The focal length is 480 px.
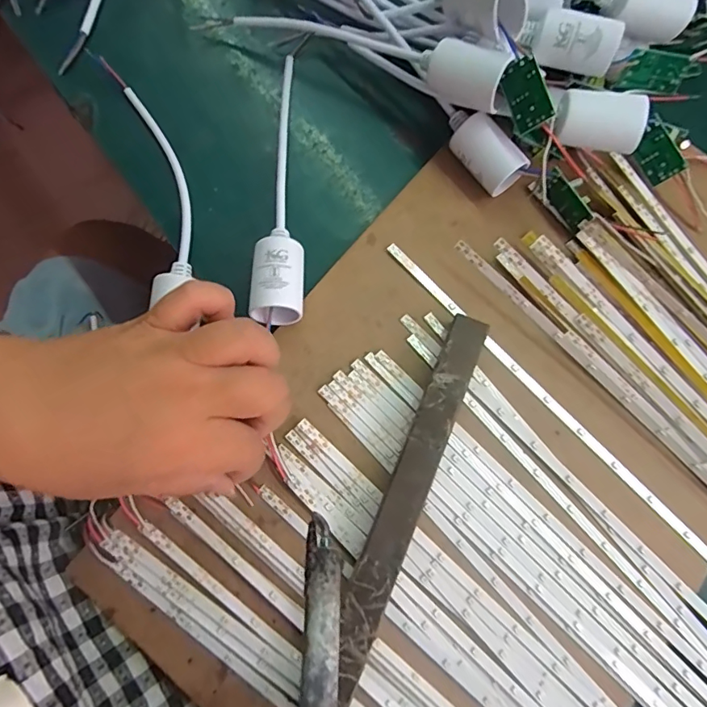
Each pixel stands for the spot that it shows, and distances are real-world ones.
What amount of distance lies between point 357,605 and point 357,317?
0.15 meters

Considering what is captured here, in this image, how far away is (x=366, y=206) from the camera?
30.0cm

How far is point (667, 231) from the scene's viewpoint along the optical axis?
0.29m

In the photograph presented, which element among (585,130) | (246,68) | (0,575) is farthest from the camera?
(246,68)

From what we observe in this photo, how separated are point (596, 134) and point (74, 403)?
0.955 ft

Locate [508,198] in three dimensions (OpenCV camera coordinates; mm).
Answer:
(97, -97, 301)

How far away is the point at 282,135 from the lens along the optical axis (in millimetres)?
303

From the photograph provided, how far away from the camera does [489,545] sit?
253 millimetres

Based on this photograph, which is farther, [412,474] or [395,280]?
[395,280]

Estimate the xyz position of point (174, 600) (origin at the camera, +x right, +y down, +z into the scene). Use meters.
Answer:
(-0.091, 0.126, 0.243)

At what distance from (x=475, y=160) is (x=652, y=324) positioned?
5.50 inches

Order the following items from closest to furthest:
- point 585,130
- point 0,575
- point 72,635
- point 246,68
point 0,575
point 72,635
point 585,130
point 246,68

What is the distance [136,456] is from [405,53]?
0.26m

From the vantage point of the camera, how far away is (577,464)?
262 mm

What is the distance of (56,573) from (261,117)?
291 millimetres

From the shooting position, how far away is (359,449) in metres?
0.26

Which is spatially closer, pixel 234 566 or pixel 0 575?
pixel 0 575

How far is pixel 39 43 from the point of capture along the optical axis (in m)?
0.32

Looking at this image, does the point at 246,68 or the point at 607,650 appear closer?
the point at 607,650

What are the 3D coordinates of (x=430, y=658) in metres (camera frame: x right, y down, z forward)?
(0.039, 0.153, 0.238)

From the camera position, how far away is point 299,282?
0.859 feet

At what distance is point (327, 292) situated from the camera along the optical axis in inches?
11.06

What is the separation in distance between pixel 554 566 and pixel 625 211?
0.21m
